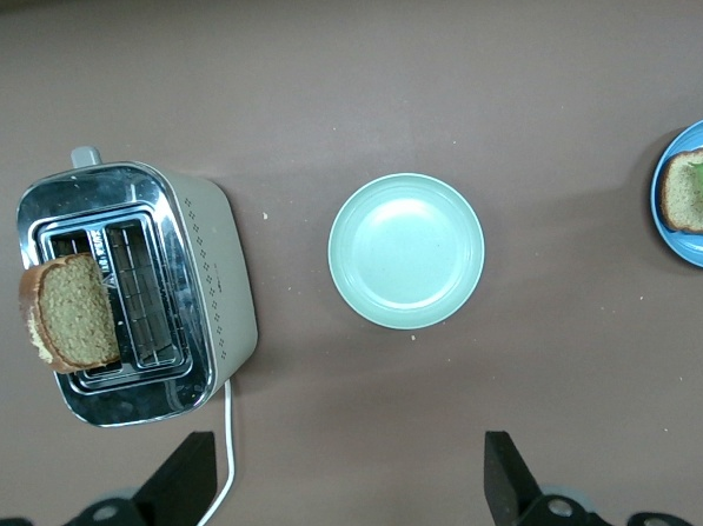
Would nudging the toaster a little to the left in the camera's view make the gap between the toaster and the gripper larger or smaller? larger
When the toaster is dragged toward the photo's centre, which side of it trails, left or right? left
